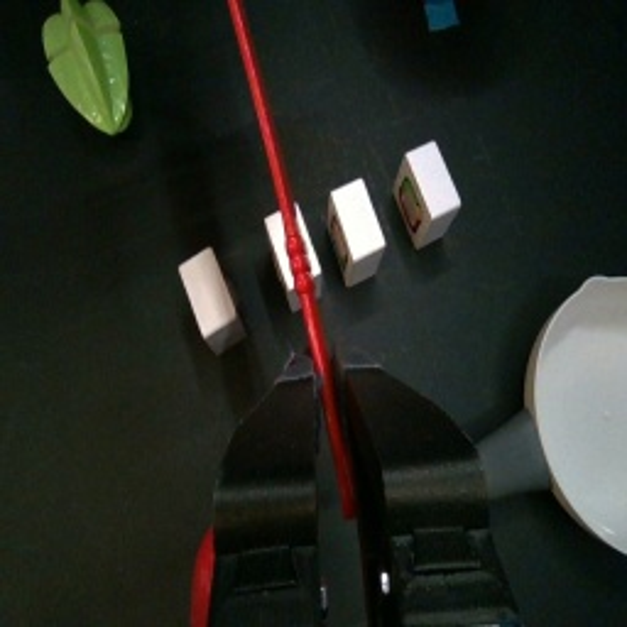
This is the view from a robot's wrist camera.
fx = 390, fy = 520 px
| camera range to pixel x=505, y=20 | 31.0 centimeters |
| camera range to pixel x=287, y=576 | 6.8 centimeters |
| pixel x=175, y=236 depth estimate | 25.7 centimeters |
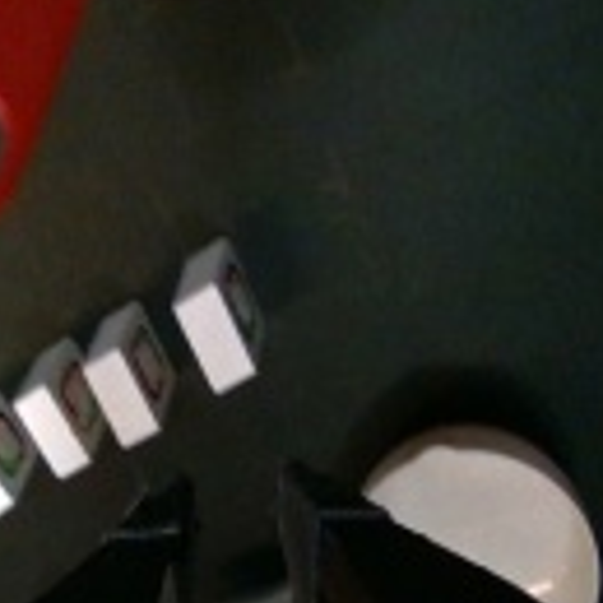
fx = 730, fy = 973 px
| camera range to pixel x=503, y=215 | 32.0 centimeters |
| camera range to pixel x=563, y=327 | 33.6 centimeters |
| pixel x=271, y=211 depth estimate | 32.4 centimeters |
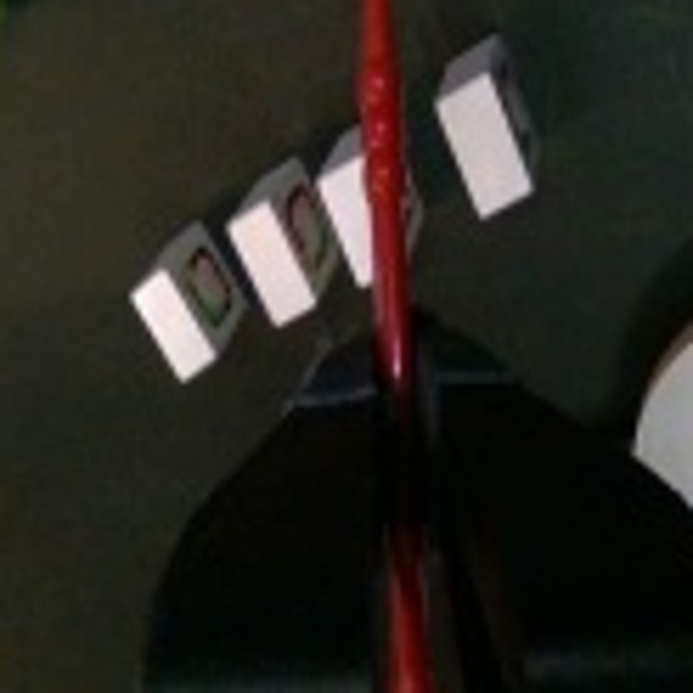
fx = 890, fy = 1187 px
| camera range to pixel x=256, y=554 | 8.3 centimeters |
| camera range to pixel x=566, y=639 | 7.3 centimeters |
| pixel x=690, y=301 depth estimate | 33.9 centimeters |
